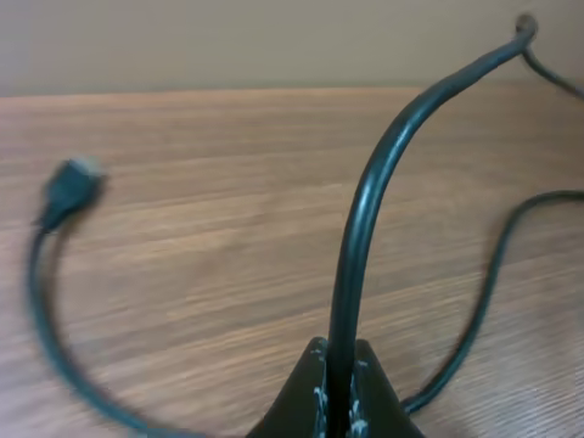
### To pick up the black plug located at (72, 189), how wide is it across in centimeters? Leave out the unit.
2.4

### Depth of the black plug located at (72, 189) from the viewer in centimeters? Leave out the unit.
22.0

